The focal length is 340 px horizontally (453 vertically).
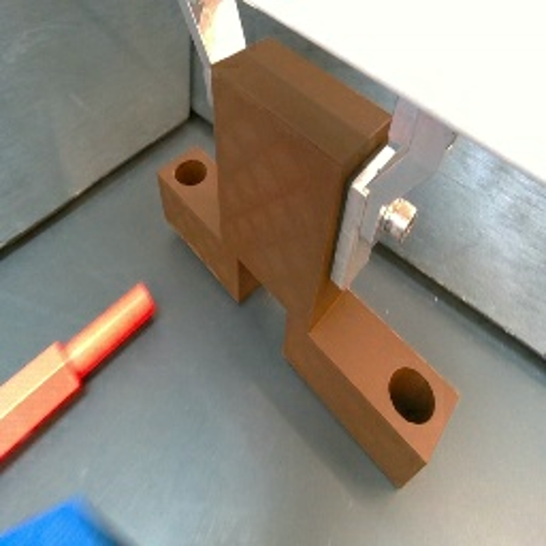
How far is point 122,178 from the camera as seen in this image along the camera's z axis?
10.10 inches

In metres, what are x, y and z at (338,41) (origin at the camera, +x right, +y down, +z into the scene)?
(0.016, -0.039, 0.074)

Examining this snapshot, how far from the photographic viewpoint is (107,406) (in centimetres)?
16.7

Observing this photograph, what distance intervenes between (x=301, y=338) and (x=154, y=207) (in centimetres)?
13.5

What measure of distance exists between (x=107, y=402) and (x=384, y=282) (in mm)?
167

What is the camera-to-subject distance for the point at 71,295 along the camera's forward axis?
200 mm

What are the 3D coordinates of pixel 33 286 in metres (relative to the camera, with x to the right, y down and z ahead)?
(-0.143, 0.005, 0.203)

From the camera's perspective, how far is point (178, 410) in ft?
0.546

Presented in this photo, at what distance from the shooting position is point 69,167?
0.232m

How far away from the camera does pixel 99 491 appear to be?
0.147m

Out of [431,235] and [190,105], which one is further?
[190,105]

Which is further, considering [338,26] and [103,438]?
[103,438]

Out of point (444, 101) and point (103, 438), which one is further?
point (103, 438)

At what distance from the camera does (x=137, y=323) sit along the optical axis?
7.06 inches

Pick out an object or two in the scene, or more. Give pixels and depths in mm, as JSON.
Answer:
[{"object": "small red stick", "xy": [65, 367], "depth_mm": 156}]

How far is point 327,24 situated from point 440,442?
0.152 metres

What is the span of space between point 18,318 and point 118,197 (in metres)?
0.089

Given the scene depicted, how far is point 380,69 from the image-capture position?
70mm
